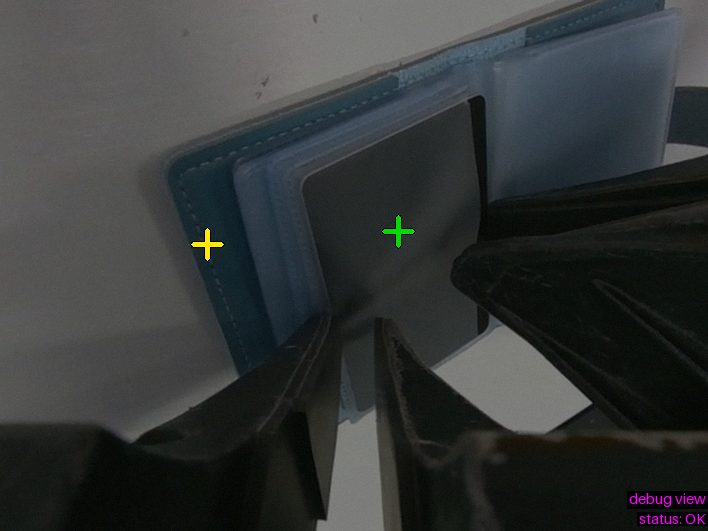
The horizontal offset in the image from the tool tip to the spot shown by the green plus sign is 12mm right.
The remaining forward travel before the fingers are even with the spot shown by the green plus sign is 20mm.
